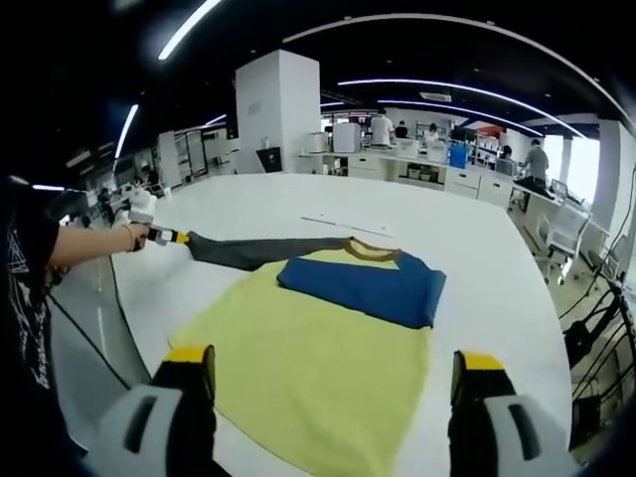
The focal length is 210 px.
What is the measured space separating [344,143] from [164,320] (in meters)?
2.541

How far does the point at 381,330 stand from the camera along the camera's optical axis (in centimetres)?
28.3

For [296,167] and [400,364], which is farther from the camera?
[296,167]

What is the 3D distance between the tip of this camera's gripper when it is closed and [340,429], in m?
0.138

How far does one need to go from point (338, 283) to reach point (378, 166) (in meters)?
2.217

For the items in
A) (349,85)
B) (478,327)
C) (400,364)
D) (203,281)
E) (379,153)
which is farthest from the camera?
(349,85)

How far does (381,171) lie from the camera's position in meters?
2.302

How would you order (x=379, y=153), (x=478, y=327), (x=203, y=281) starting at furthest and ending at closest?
(x=379, y=153)
(x=203, y=281)
(x=478, y=327)

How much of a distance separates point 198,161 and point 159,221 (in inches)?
230.63

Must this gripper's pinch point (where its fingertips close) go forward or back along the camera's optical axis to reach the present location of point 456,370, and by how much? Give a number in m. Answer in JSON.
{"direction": "back", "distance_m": 0.046}

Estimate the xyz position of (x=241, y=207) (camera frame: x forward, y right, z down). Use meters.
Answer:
(0.798, -0.359, -0.192)

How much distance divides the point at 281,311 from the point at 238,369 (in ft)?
0.393

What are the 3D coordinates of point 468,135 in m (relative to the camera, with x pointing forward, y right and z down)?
(4.079, 3.795, -3.211)

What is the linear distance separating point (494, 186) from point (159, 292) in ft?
8.566

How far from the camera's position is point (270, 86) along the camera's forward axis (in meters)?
2.187

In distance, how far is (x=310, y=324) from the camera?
0.986 feet

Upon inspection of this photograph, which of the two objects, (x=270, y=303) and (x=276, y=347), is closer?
(x=276, y=347)

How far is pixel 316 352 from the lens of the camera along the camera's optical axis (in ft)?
0.845

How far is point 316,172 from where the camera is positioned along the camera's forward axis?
10.176 feet

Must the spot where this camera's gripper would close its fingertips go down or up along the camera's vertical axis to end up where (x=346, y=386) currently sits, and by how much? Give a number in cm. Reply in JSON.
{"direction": "down", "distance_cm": 10.3}

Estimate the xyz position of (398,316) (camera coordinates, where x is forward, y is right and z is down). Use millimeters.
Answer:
(299, 107, 97)

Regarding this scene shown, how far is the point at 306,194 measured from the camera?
878 mm

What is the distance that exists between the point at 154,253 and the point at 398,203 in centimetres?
89.3

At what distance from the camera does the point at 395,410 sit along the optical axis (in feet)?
0.585

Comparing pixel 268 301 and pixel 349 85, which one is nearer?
pixel 268 301

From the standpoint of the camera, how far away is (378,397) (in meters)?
0.197

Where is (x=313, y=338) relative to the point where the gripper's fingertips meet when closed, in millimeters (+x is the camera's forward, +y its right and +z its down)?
(151, -33, 64)
